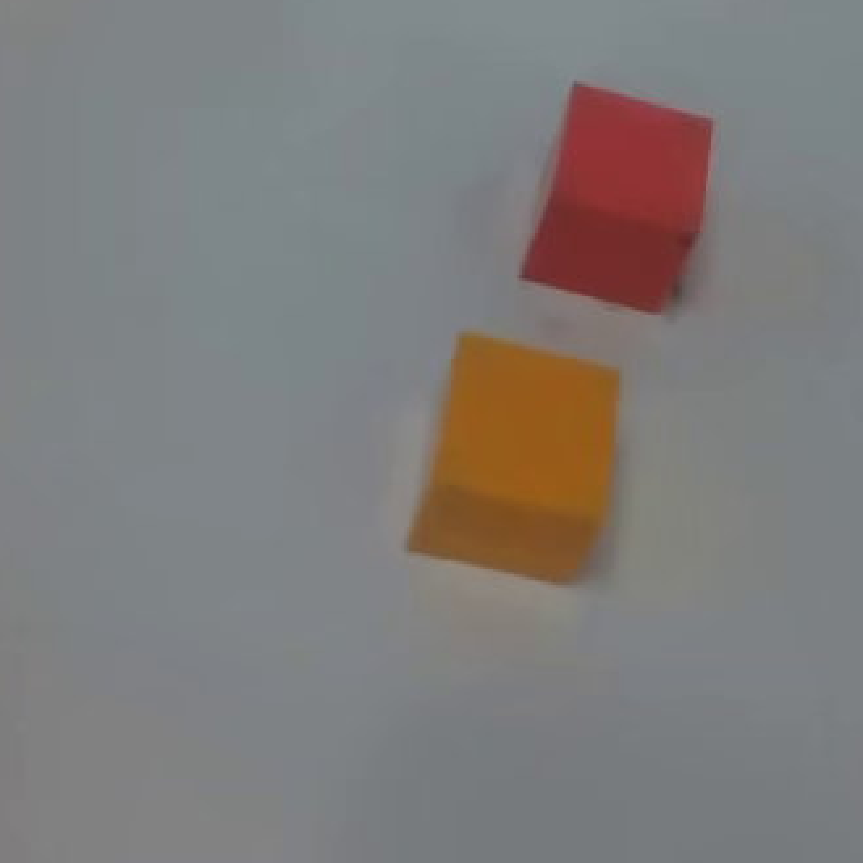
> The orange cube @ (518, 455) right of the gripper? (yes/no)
Yes
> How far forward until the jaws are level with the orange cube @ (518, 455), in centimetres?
21.0 centimetres
